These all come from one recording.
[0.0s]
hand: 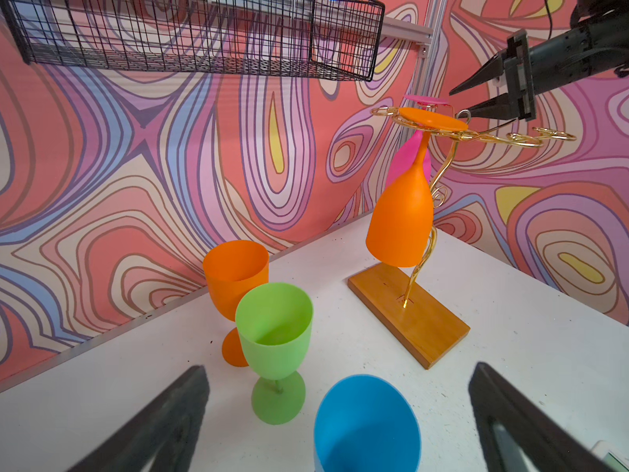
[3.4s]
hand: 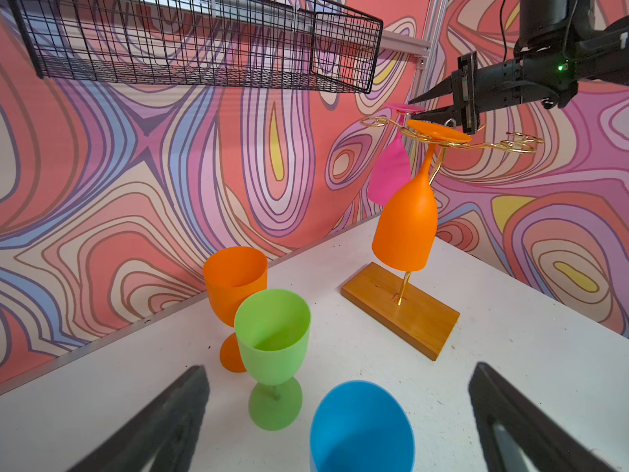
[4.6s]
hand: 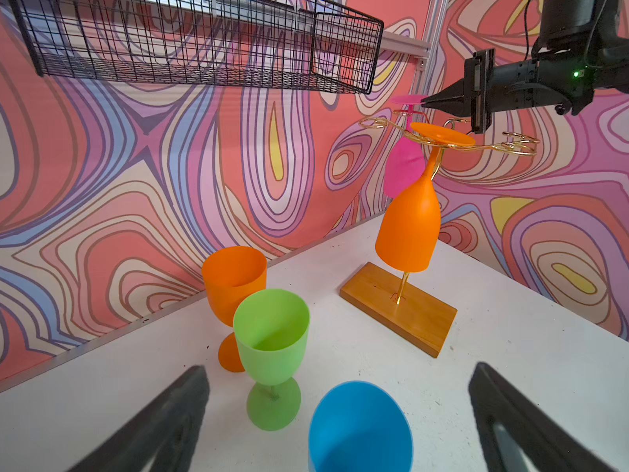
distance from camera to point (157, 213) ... 46.9 centimeters.
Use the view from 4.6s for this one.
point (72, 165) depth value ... 37.7 centimeters.
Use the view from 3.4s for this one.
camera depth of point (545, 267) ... 62.7 centimeters.
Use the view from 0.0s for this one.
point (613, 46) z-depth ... 26.5 centimeters.
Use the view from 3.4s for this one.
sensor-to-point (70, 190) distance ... 38.7 centimeters.
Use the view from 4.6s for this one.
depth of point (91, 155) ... 38.5 centimeters.
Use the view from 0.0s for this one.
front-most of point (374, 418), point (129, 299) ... Point (374, 418).
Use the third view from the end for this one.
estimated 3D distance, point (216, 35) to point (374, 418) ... 52.0 centimeters.
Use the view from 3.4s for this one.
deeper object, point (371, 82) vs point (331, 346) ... Point (331, 346).
